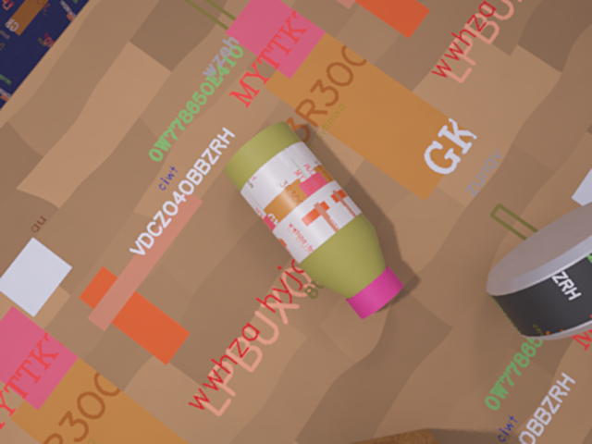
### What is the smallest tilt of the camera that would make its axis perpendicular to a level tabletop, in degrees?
6

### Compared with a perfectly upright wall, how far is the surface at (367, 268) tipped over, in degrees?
63

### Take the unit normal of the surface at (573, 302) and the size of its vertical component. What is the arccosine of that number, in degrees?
38

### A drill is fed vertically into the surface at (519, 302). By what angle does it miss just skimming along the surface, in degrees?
22

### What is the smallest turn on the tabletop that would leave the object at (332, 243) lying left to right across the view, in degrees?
51

